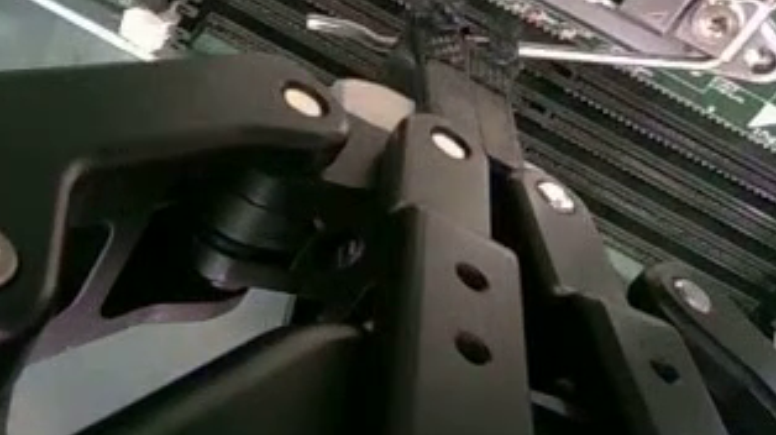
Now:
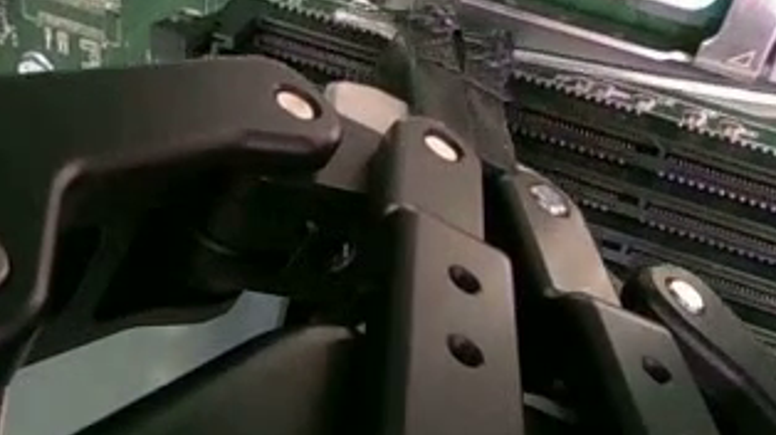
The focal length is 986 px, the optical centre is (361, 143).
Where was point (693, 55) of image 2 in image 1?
[618, 4]
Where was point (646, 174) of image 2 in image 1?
[555, 89]
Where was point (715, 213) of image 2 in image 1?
[604, 131]
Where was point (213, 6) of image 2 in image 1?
out of view
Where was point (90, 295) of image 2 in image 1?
on the gripper
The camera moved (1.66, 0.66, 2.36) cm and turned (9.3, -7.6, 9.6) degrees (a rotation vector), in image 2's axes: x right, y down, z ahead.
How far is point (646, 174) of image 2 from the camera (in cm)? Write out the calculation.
In image 1: (555, 89)
Lens distortion: small
With the camera's turn undone = (555, 89) rotated by (-9.3, 7.6, -9.6) degrees = (697, 206)
Disparity in x = 697 − 646 = 51 px
Pixels from centre = 697 − 361 = 336 px
Depth = (focal length × move right − pixels from centre × move ahead) / disparity = (986 × 1.66 − 336 × 2.36) / 51 = (1636.76 − 792.96) / 51 = 843.8 / 51 = 16.5 cm
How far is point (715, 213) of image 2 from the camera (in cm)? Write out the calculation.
In image 1: (604, 131)
Lens distortion: small
With the camera's turn undone = (604, 131) rotated by (-9.3, 7.6, -9.6) degrees = (759, 240)
Disparity in x = 759 − 715 = 44 px
Pixels from centre = 759 − 361 = 398 px
Depth = (focal length × move right − pixels from centre × move ahead) / disparity = (986 × 1.66 − 398 × 2.36) / 44 = (1636.76 − 939.28) / 44 = 697.48 / 44 = 15.9 cm
